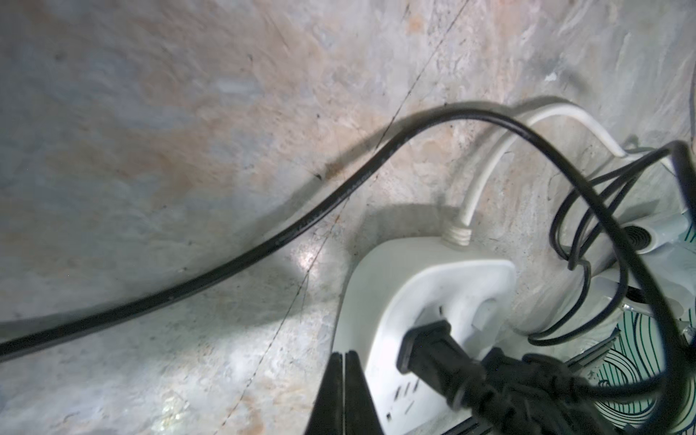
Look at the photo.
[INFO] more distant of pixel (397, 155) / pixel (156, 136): pixel (397, 155)
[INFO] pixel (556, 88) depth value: 14.2 cm
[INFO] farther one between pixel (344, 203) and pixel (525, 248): pixel (525, 248)
